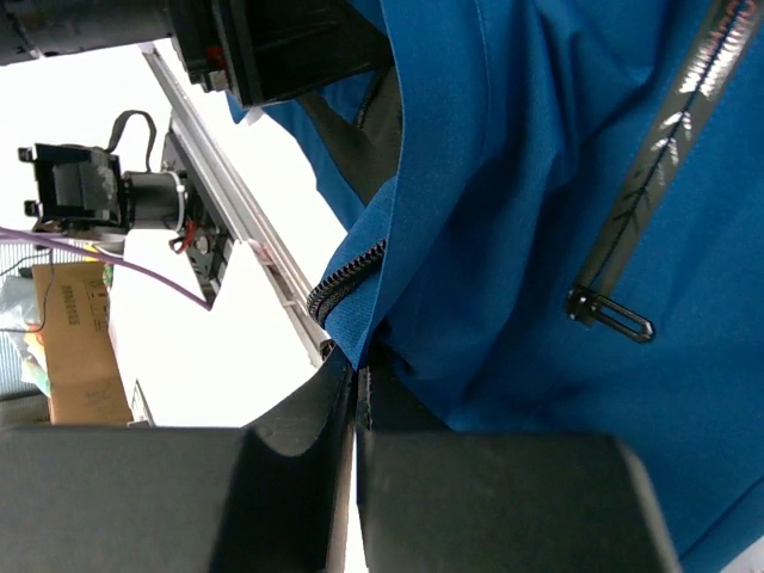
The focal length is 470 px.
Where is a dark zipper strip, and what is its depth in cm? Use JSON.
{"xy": [725, 36], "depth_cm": 14.1}
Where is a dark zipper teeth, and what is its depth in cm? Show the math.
Position in the image: (346, 279)
Edge pixels: (311, 315), (382, 240)
Span in the image = sqrt((382 - 311)^2 + (315 - 240)^2) = 103 px
True span ≈ 2.9 cm
Depth = focal length * true span / span in the image = 470 * 2.9 / 103 = 13.2 cm
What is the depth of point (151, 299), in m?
0.710
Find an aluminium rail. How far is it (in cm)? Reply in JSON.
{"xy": [247, 223], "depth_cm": 43.2}
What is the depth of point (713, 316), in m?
0.155
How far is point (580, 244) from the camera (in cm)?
18.5
